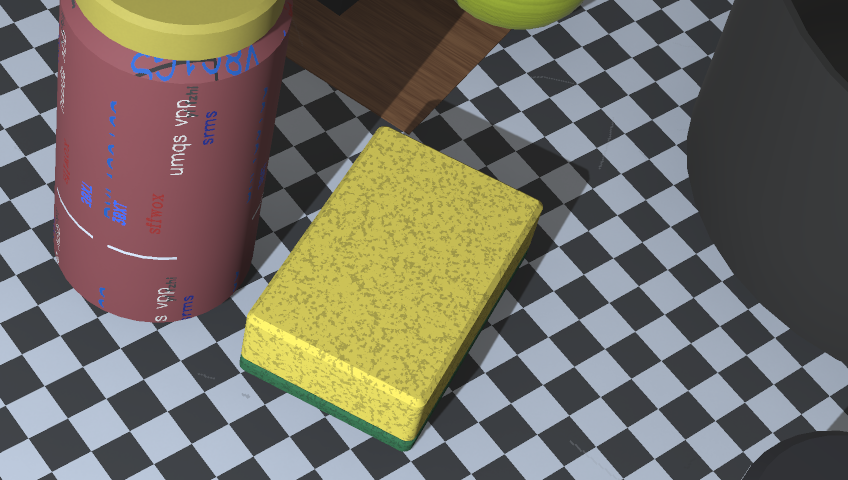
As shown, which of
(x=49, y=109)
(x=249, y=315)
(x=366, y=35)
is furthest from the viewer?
(x=366, y=35)

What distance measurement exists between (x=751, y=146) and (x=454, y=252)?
0.115 m

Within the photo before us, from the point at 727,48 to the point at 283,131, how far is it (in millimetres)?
169

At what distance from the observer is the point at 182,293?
651mm

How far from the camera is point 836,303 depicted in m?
0.690

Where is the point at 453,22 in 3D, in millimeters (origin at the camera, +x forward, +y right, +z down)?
(779, 12, -88)

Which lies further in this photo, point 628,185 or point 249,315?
point 628,185

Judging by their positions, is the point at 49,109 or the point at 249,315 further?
the point at 49,109

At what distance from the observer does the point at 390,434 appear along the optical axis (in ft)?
2.135

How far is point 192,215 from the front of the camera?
617 mm

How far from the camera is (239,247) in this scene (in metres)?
0.652

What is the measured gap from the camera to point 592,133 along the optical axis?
2.482 ft

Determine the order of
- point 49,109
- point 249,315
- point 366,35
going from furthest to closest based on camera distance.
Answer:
point 366,35
point 49,109
point 249,315

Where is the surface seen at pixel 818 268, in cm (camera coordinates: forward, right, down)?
(68.5, 14.0, 1.0)

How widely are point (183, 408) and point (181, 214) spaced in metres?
0.074

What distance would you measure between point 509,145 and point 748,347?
12.1 cm

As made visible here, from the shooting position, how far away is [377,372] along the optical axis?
634mm

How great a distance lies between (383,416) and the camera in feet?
2.110

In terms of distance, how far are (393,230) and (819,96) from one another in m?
0.152

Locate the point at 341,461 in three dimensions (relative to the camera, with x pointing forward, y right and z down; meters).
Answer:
(0.648, -0.028, 0.074)

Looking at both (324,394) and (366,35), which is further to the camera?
(366,35)

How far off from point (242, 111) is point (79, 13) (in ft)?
0.187

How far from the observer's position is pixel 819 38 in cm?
80.5
